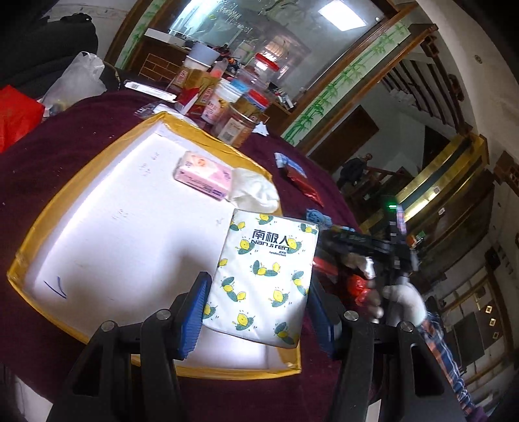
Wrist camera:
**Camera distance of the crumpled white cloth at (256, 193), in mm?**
281 millimetres

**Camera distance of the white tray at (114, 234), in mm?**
147 millimetres

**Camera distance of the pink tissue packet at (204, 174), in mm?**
248 millimetres

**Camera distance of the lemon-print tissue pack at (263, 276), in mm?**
107 millimetres

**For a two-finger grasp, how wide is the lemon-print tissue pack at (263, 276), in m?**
0.053 metres

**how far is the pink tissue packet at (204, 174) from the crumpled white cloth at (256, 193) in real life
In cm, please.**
7.8 centimetres

